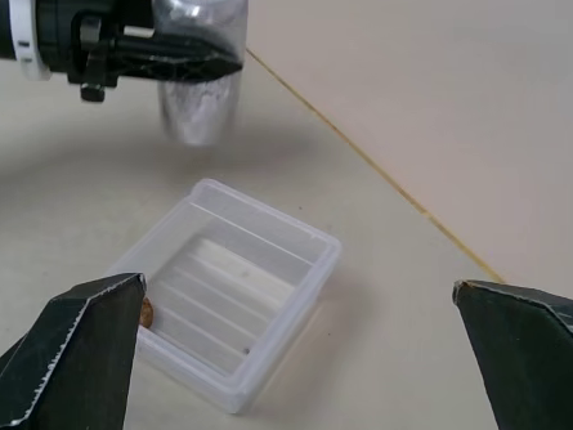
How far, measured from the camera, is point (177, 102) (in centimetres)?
29.8

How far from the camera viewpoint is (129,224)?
12.36 inches

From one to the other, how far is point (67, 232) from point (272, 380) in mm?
157

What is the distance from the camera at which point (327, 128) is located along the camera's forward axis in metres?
0.391

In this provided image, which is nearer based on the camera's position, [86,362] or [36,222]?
[86,362]

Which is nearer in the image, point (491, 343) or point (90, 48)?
point (491, 343)

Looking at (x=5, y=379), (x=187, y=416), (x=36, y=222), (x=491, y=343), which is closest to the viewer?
(x=5, y=379)

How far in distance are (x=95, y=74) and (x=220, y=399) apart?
0.177 meters

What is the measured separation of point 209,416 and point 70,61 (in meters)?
0.192

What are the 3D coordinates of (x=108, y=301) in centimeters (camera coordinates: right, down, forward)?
(-2.9, 1.4, 8.1)

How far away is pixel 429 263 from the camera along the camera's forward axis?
0.309 m

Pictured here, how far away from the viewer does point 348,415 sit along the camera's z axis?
0.792ft

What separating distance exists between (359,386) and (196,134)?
0.175 metres

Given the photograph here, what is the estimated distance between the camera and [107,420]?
78mm

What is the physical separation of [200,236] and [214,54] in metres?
0.105

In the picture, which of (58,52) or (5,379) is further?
(58,52)

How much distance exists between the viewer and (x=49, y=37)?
0.253m

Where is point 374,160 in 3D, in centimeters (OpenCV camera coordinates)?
(6.2, -3.9, 36.9)

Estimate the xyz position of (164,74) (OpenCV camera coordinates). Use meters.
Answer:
(-0.065, -0.075, 0.272)

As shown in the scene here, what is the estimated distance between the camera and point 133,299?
9.5 centimetres

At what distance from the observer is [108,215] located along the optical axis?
31.7 cm

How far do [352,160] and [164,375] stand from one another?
0.201 m

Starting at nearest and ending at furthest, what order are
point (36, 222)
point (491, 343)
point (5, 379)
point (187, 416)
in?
point (5, 379) < point (491, 343) < point (187, 416) < point (36, 222)
